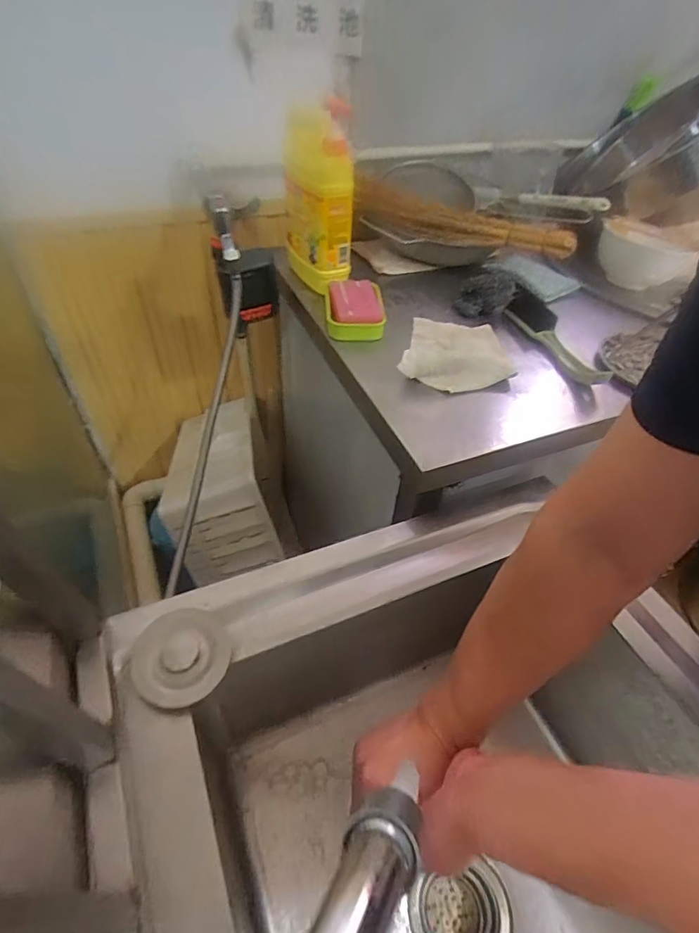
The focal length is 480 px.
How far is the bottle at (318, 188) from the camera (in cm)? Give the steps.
Opposite edges: (316, 106), (323, 295)
Real span ~ 25.5 cm
Span in pixels = sqrt((323 - 316)**2 + (295 - 106)**2) = 189 px
Depth = focal length * real span / span in pixels = 480 * 25.5 / 189 = 64.8 cm
